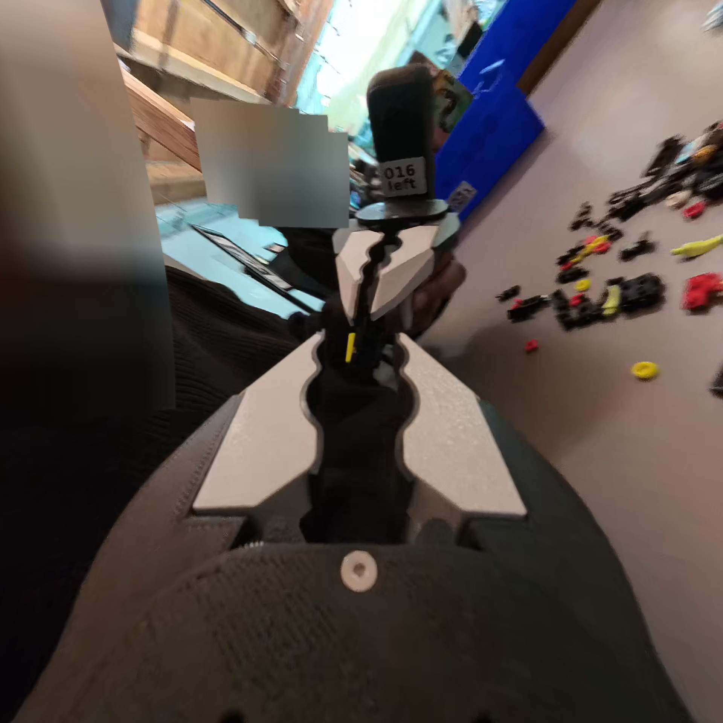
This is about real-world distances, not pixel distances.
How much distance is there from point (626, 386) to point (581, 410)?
2.3cm

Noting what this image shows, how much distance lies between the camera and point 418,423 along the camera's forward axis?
0.08 m

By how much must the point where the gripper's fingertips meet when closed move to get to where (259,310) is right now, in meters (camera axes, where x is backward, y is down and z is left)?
(-0.237, -0.052, 0.131)

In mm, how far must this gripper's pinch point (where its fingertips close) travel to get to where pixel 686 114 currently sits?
283

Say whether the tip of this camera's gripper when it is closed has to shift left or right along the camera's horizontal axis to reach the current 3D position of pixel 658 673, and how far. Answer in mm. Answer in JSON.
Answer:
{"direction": "right", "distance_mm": 42}

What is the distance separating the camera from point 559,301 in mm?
214

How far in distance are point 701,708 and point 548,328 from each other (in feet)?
0.59

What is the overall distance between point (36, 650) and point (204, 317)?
0.846 feet

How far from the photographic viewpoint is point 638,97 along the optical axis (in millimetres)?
273

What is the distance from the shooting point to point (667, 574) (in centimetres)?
10.5

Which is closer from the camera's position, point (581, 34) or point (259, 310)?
point (259, 310)

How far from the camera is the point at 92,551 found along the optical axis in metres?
0.17

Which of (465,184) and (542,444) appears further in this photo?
(465,184)

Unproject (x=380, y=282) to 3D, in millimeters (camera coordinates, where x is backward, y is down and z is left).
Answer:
(-163, -42, -10)

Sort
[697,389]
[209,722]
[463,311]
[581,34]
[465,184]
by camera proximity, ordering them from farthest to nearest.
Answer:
[581,34] > [465,184] > [463,311] > [697,389] > [209,722]

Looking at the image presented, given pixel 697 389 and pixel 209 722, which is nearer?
pixel 209 722

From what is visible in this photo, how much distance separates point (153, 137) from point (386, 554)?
243.4 cm

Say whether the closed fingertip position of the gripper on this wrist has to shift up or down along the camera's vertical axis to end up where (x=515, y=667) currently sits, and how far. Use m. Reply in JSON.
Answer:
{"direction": "down", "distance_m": 0.055}

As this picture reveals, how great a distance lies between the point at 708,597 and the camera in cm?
9.5

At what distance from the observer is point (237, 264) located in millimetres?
4200

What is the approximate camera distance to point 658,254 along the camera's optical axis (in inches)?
6.81

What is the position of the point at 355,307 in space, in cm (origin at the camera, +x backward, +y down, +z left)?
(-16.2, -2.9, 0.3)

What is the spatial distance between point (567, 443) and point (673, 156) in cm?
20.7

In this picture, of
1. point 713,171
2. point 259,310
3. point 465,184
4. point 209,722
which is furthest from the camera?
point 465,184

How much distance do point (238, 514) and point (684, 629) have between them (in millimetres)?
142

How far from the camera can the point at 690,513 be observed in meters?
0.11

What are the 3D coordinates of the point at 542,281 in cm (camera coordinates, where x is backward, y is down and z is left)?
(-25.0, -6.6, -14.9)
